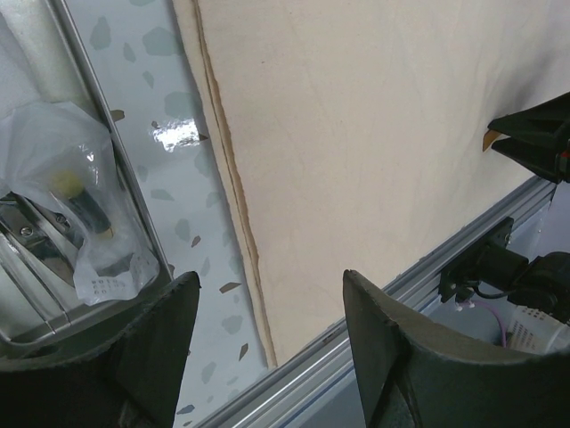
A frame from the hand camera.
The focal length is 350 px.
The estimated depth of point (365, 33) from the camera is 246 mm.
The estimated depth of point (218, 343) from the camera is 284 mm.
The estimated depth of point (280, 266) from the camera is 285 mm.
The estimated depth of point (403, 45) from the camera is 274 mm.
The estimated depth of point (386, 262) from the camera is 394 mm.
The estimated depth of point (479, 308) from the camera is 685 mm.
